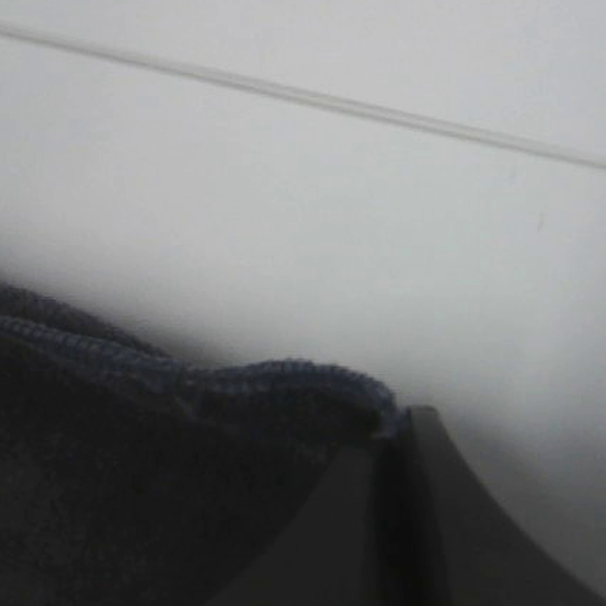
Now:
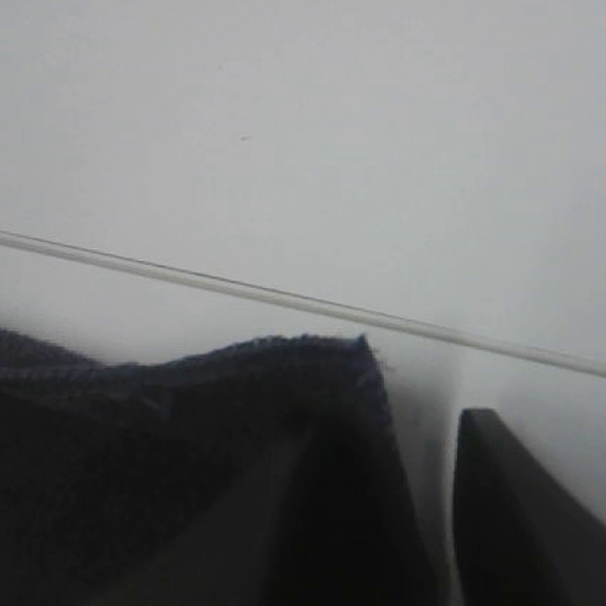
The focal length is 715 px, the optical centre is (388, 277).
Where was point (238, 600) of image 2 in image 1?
on the gripper
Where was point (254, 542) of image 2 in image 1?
on the gripper
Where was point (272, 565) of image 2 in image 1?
on the gripper
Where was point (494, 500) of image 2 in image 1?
on the gripper
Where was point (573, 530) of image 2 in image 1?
on the gripper
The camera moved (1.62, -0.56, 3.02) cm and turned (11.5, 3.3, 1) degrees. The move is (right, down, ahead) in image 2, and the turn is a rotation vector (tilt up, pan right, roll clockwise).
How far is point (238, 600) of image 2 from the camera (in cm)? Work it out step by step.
Same point in image 1: it moves with the camera, so can't triangulate
Depth by eye: about 6.6 cm
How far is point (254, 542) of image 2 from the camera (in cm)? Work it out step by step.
Same point in image 1: it moves with the camera, so can't triangulate
Depth by eye: about 7.8 cm
